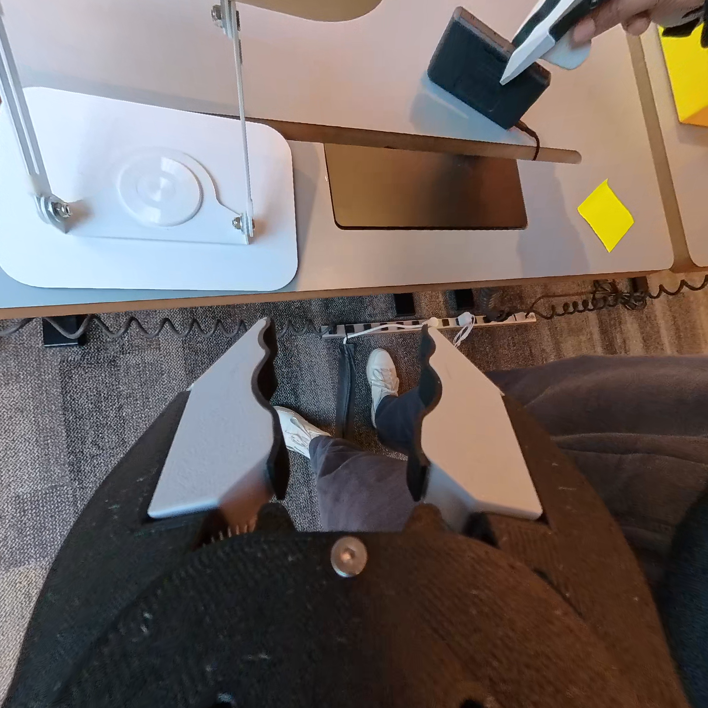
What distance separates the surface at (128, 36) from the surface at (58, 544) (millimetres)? Approx. 1110 mm
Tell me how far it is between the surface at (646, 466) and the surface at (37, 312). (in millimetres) Approx. 457 mm
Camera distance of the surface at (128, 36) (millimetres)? Approx. 276 mm
